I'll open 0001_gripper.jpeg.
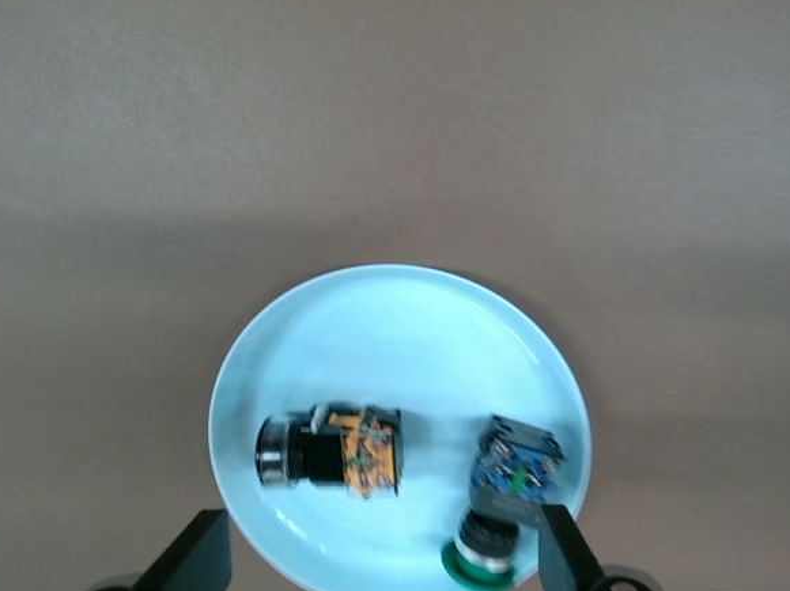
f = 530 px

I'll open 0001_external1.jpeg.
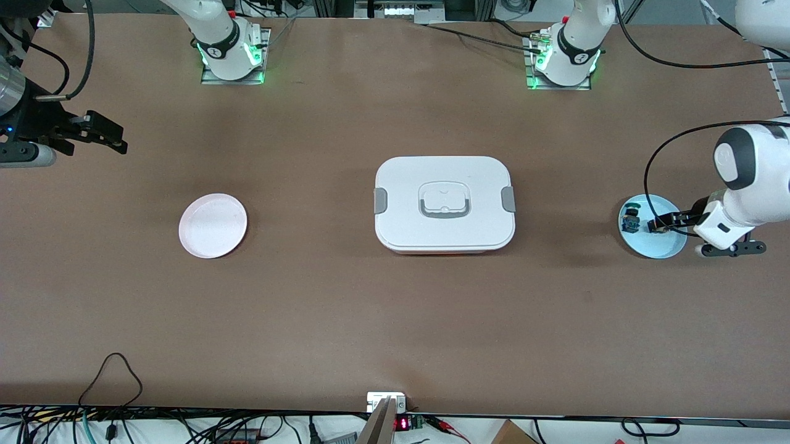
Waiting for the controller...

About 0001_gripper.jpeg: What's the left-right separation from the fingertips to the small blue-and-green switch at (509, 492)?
It comes to 51 mm right.
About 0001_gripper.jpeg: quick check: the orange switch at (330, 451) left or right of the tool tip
Left for the orange switch at (330, 451).
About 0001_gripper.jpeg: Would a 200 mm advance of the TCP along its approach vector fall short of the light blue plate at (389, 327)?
No
